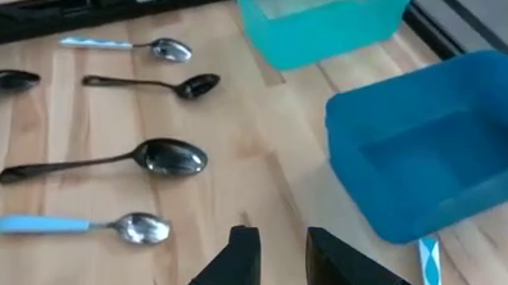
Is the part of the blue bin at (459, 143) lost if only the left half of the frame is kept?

yes

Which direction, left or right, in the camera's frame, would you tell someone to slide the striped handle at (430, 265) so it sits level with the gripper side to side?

left

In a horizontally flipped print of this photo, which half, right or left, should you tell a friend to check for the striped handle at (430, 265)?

left

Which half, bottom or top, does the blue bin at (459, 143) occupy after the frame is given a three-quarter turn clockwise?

top

